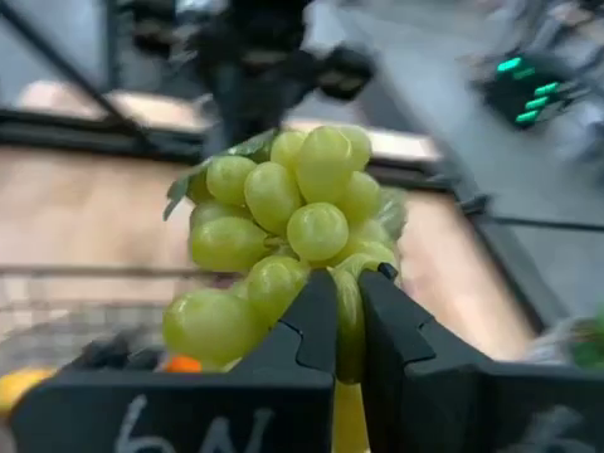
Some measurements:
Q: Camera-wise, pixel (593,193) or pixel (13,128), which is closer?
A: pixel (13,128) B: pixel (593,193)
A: A
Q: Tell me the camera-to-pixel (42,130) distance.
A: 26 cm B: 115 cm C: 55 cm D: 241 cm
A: C
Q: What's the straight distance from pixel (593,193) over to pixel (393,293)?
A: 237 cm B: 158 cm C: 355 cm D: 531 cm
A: C
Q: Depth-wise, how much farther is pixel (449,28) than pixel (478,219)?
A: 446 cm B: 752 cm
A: A
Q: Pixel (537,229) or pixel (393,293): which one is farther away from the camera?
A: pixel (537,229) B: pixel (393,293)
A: A
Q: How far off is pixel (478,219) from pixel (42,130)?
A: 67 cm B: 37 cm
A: A
